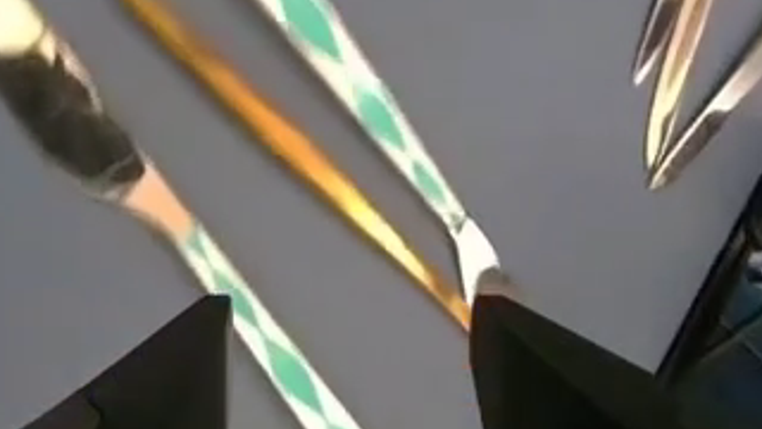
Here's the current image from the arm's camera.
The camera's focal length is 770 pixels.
Input: relative position of the green-and-white diamond-patterned handle at (286, 370) wrt fingertips in gripper coords
[meters] Reply in plain English.
Output: Using the gripper's own axes, the move from the fingertips to the green-and-white diamond-patterned handle at (286, 370) is 0.008 m to the left, 0.065 m down and 0.089 m forward.
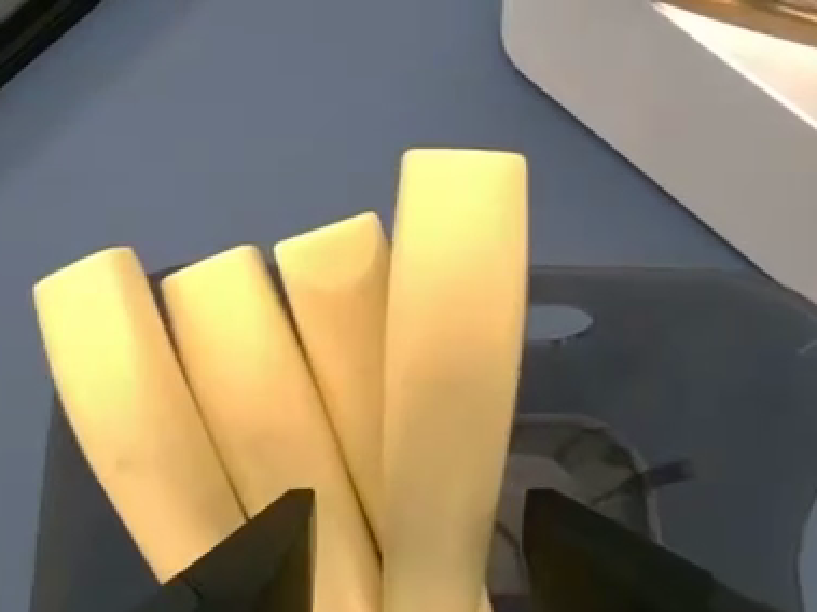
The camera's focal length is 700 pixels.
Input: relative position of the pale yellow handles at (455, 369) wrt fingertips in gripper coords
[meters] Reply in plain English.
Output: Using the gripper's own axes, the move from the fingertips to the pale yellow handles at (455, 369) is 0.005 m to the right, 0.024 m up and 0.001 m forward.
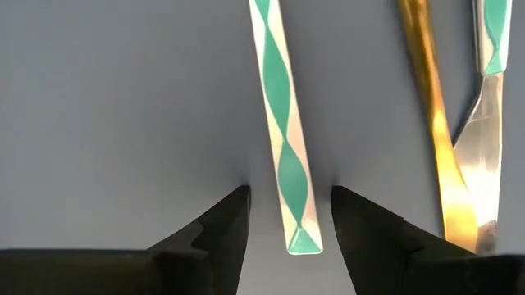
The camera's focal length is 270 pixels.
Input: relative position of the green-handled knife at (486, 97) wrt fingertips in gripper coords
[meters] Reply in plain English.
Output: Using the gripper's own axes, the move from the fingertips to the green-handled knife at (486, 97) is 0.070 m to the right, 0.041 m up and 0.000 m back.
